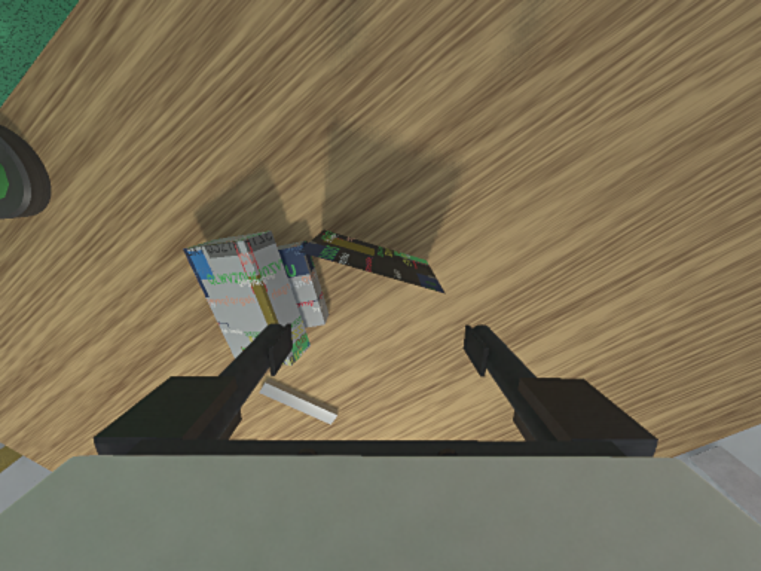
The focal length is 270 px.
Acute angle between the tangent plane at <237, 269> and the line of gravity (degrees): 69
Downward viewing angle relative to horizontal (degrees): 68
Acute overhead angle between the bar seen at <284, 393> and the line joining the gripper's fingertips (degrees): 32
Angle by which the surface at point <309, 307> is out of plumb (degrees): 89
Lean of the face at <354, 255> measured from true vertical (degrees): 0
